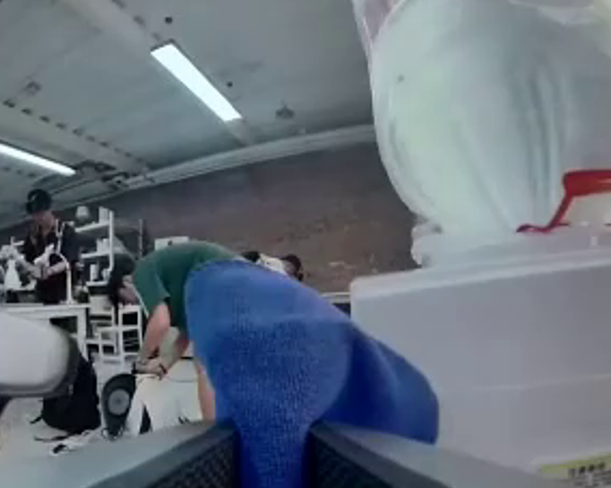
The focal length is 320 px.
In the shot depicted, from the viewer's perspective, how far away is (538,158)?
0.181m

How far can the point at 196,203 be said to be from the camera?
419.8 cm

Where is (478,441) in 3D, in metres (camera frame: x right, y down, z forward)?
(0.084, 0.092, 0.130)

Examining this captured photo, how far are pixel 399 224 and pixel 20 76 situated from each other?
3984 mm

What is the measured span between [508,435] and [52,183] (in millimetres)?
5177

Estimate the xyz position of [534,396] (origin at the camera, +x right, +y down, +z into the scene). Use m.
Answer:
(0.108, 0.069, 0.126)

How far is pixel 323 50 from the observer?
8.573ft

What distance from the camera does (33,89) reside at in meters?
2.174

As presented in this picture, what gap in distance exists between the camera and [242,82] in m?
2.866

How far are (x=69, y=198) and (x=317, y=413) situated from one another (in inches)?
211.77

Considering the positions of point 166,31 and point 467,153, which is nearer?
point 467,153

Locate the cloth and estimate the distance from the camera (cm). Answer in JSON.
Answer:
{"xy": [261, 452], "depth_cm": 9.0}

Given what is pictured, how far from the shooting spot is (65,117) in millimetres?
2674

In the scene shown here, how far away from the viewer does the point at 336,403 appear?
0.336 ft

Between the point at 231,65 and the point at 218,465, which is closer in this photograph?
the point at 218,465

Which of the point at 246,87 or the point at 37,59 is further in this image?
the point at 246,87

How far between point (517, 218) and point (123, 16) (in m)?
2.657

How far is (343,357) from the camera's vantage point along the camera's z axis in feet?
0.355
